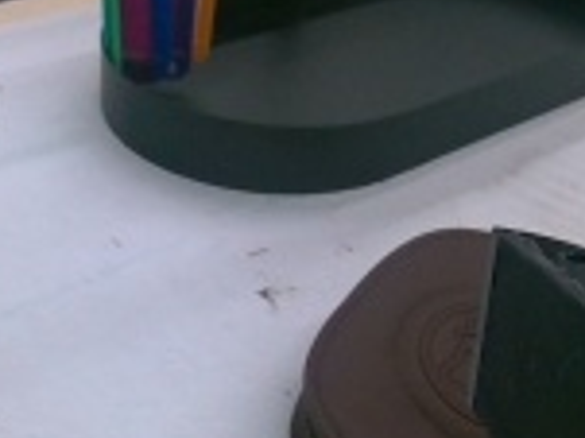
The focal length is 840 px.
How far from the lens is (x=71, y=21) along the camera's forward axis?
0.45 meters

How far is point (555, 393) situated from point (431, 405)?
0.392 feet

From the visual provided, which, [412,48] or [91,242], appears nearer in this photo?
[91,242]

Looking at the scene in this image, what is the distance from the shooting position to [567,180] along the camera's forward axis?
1.195 ft

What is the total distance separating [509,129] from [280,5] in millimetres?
146

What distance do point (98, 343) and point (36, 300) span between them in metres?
0.03

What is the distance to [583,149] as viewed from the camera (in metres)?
0.39

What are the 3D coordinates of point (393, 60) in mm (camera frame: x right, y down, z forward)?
(48, -79, 445)

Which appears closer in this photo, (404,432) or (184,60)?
(404,432)

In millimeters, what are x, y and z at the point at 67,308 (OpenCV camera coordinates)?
(-73, 29, 265)

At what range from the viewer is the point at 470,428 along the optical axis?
0.21m

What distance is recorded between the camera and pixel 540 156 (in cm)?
37.8

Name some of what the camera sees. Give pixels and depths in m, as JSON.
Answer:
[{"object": "pouch", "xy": [416, 397], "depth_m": 0.216}]

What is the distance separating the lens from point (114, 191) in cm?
32.2

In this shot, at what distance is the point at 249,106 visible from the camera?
388 millimetres

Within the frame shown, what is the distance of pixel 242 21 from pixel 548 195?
7.34 inches

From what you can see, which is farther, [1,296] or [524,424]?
[1,296]

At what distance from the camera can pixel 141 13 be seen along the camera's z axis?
1.224 feet
